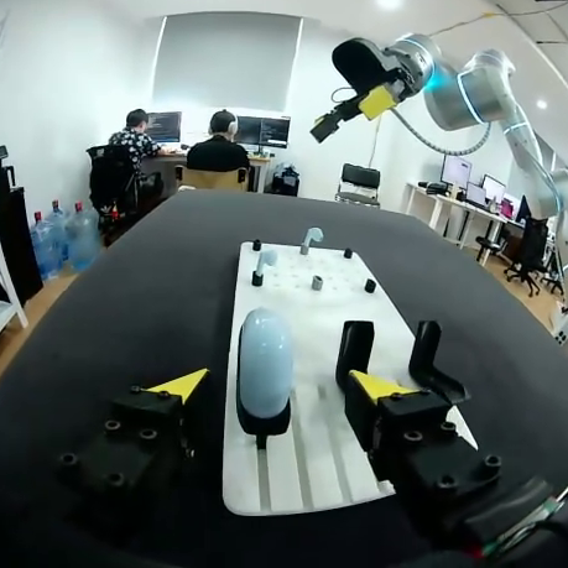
Check whether the width of the case at 264,361 is under 1 centimetre.
=> nope
